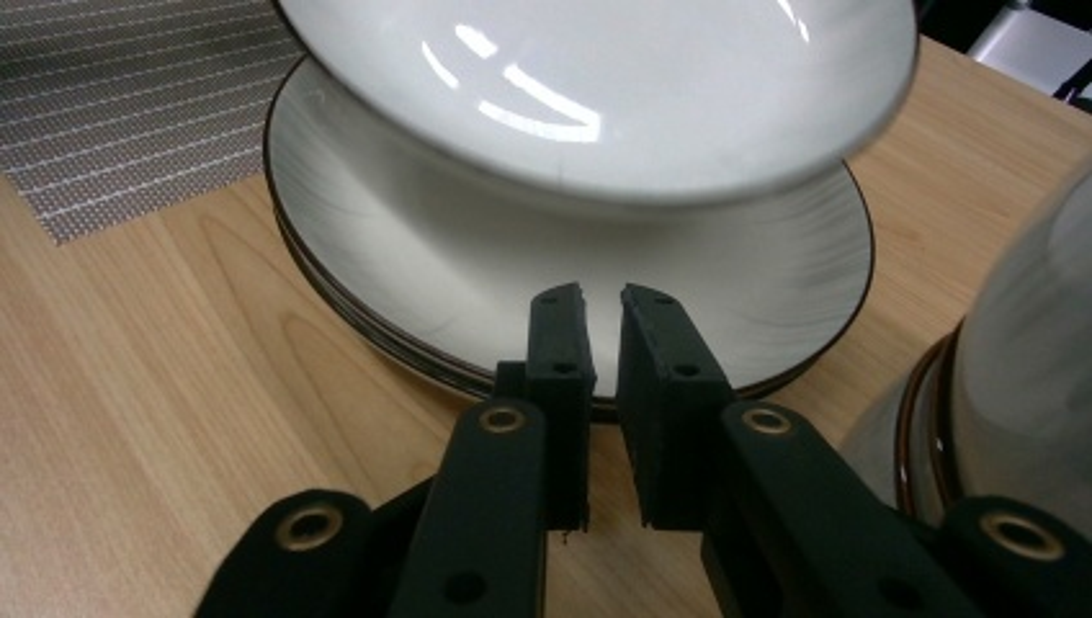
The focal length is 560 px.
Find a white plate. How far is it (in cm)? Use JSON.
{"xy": [439, 256], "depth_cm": 17.2}
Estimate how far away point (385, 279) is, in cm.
15.6
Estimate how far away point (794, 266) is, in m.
0.177
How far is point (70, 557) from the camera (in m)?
0.114
